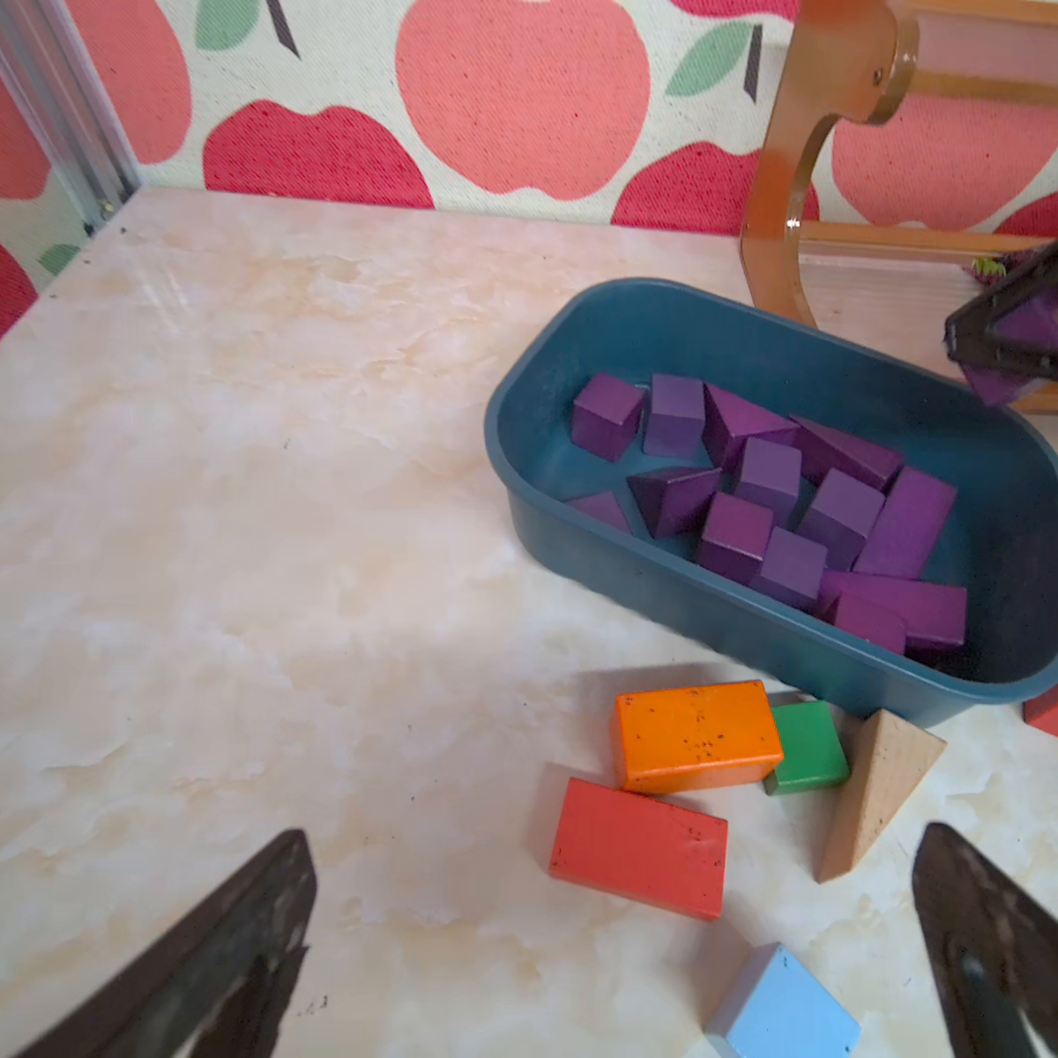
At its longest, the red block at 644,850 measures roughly 0.059 metres.
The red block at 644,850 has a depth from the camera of 0.206 metres.
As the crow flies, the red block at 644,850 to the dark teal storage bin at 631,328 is 0.237 metres.
